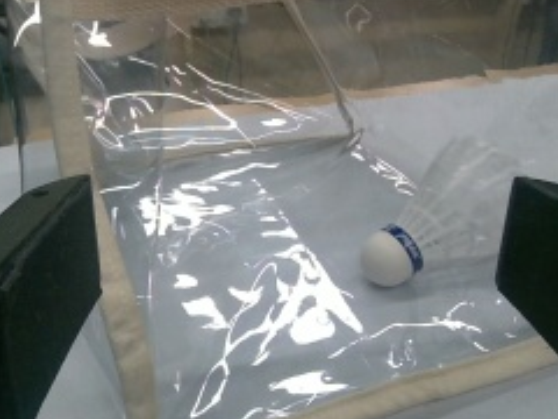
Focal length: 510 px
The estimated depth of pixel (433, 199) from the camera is 32.4 cm.
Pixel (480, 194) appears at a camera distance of 32.9 cm.
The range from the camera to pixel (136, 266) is 25.5 cm.
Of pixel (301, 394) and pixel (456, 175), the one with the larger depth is pixel (456, 175).
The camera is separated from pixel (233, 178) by 34.9 cm.
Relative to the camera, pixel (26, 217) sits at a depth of 8.1 cm.
